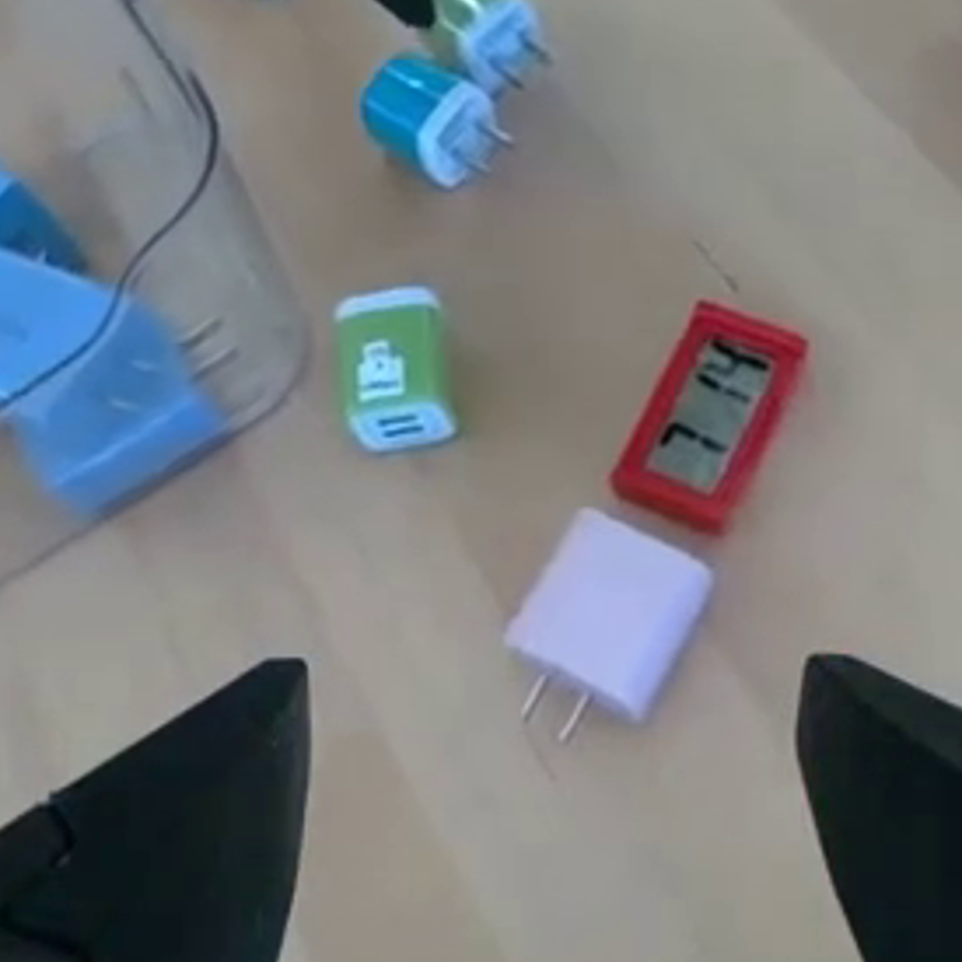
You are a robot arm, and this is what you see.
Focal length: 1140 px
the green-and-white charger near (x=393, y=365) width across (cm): 3.1
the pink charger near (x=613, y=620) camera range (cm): 30.1
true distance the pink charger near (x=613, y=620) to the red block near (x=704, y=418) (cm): 7.0
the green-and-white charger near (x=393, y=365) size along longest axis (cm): 4.8
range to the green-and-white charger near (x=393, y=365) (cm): 33.4
